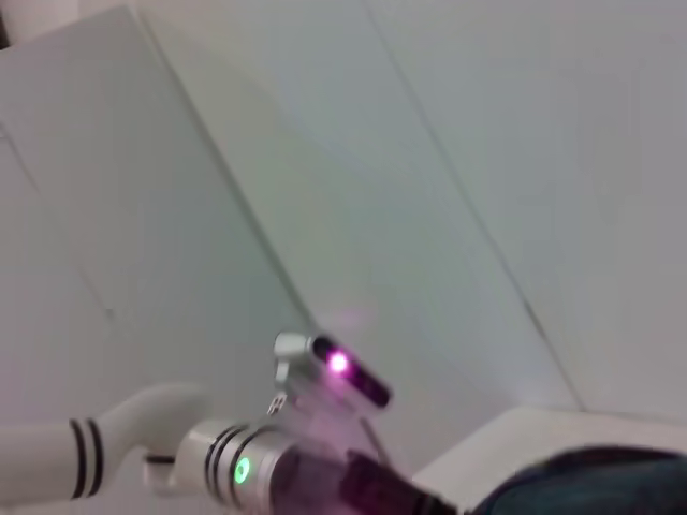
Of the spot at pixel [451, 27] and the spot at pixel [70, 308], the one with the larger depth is the spot at pixel [70, 308].
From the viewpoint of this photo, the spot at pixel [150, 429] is 53cm away.
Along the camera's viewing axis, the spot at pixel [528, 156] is 61cm out.
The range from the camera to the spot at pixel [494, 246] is 72cm.
